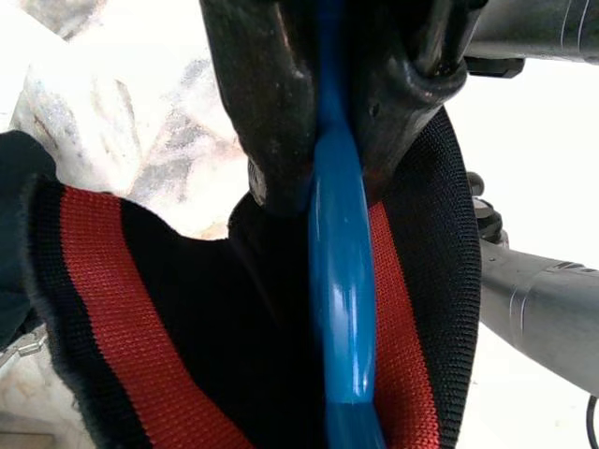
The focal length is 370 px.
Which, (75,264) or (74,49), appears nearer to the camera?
(75,264)

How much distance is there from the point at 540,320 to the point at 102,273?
0.974 ft

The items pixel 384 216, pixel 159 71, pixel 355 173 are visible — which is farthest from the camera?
pixel 159 71

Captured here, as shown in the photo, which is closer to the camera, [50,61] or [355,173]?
[355,173]

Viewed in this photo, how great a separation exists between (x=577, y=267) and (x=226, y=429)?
1.003ft

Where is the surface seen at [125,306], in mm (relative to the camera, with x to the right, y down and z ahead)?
(-36, 16, 77)

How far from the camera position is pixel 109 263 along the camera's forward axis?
8.0 centimetres

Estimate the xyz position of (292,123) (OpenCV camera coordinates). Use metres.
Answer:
(-0.001, -0.017, 0.060)

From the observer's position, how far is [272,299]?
102 millimetres

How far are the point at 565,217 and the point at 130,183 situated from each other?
2.996 feet

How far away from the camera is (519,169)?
685 mm

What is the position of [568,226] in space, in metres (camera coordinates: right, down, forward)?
(0.521, -0.004, 0.713)

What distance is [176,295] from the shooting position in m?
0.09

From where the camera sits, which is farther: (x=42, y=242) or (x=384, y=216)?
(x=384, y=216)

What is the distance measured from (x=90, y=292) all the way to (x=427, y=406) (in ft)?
0.23

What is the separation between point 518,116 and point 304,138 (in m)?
0.73

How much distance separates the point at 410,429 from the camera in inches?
2.66

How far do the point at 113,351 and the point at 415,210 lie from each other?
0.07m

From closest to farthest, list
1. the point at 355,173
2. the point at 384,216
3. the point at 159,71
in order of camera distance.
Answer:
the point at 355,173, the point at 384,216, the point at 159,71

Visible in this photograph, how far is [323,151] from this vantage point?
6.1cm

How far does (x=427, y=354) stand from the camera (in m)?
0.08

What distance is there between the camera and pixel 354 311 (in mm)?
62

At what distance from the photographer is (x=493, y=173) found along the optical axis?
0.70 m
